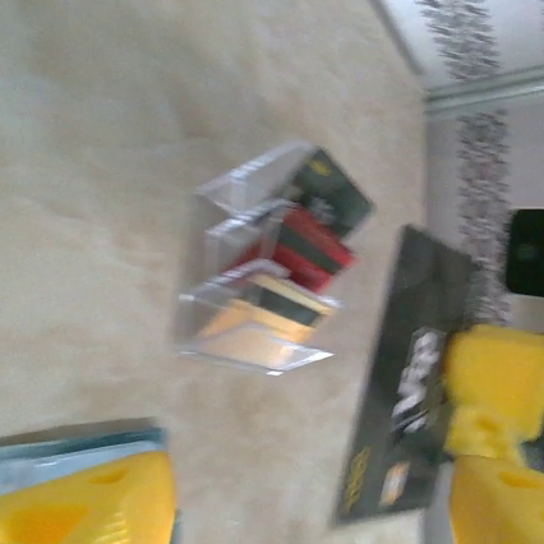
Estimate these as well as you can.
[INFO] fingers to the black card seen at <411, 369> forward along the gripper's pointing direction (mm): 56
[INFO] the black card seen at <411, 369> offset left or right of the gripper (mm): 30 right
